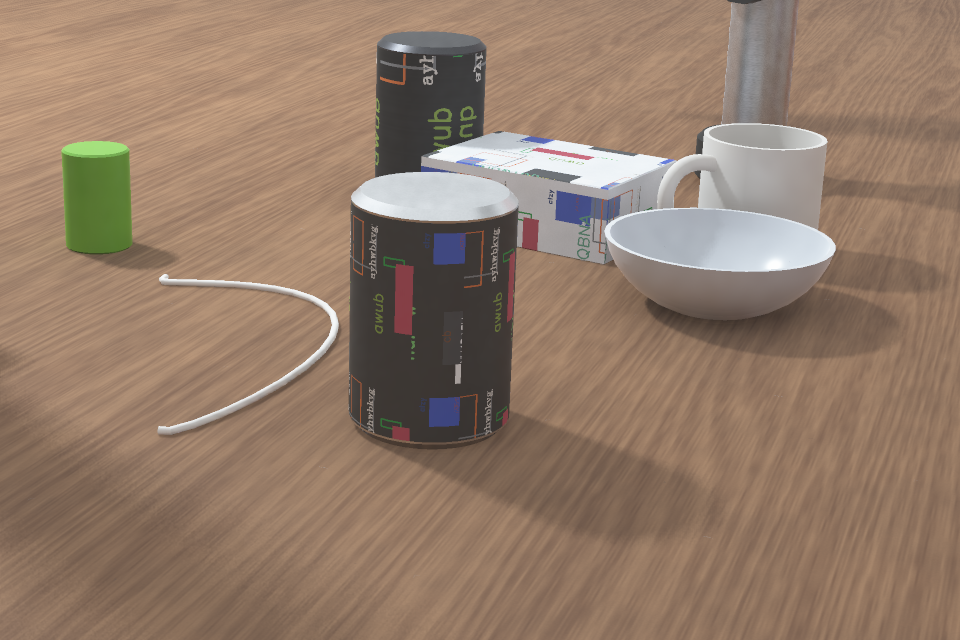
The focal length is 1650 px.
Input: delta depth the can near (426,96) vs pixel (652,290) (inches)?
Output: I'd say 7.3 inches.
Input: I want the one farther from the camera, the cylinder near (97,197) or pixel (691,178).
Output: Pixel (691,178), I'd say.
Input: So how far away from us is pixel (742,182) in this picture (inches)?
Output: 39.0 inches from the camera.
Input: How far away does pixel (816,202) sit from the point where this was shot (inches)?
Output: Pixel (816,202) sits about 39.7 inches away.
Input: Please compute the straight-line distance between the cylinder near (97,197) and the can near (426,96). (in inches)
Output: About 9.2 inches.
